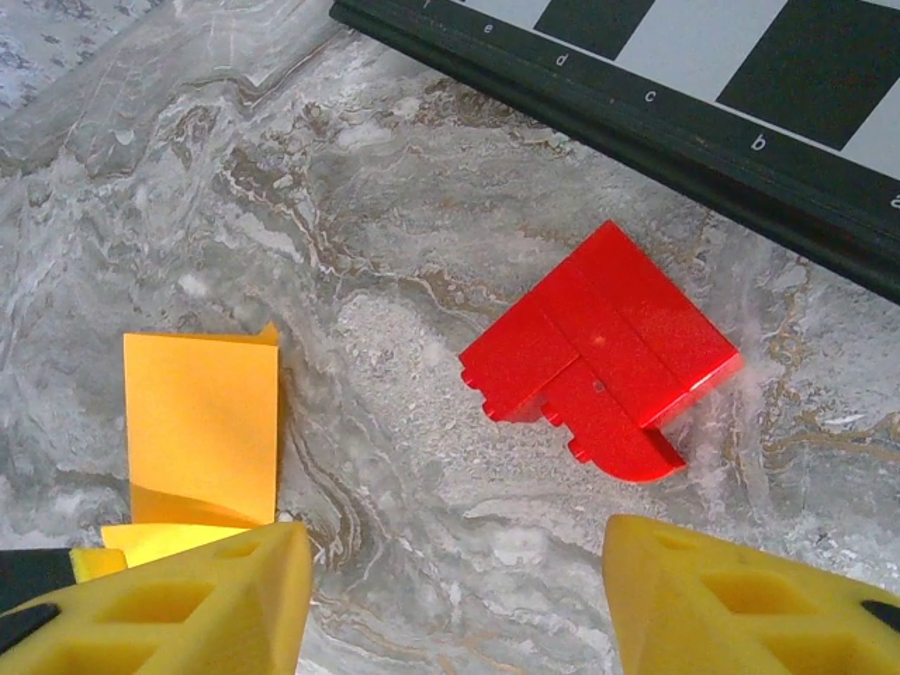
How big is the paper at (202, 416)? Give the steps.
Real span ~ 10.6 cm
Opposite edges: (200, 334), (206, 523)
Apparent span = sqrt((206 - 200)**2 + (523 - 334)**2) = 189 px
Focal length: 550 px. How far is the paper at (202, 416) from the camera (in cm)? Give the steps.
Depth = focal length * real span / apparent span = 550 * 10.6 / 189 = 30.8 cm
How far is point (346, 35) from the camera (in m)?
0.328
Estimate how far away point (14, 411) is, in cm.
46.9
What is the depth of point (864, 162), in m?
0.150
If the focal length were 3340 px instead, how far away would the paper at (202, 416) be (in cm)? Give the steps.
Depth = focal length * real span / apparent span = 3340 * 10.6 / 189 = 187.3 cm
